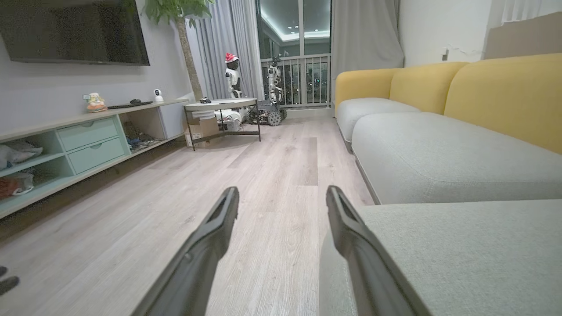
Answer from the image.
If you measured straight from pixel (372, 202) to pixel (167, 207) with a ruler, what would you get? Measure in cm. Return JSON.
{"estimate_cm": 114.1}
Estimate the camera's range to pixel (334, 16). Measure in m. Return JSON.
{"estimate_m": 3.335}
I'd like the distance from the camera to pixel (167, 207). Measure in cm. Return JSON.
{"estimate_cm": 126.1}
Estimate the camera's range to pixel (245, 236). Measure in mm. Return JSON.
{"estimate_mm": 970}
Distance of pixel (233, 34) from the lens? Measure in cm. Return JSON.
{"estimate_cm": 359.4}
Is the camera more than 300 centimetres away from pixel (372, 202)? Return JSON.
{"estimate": false}
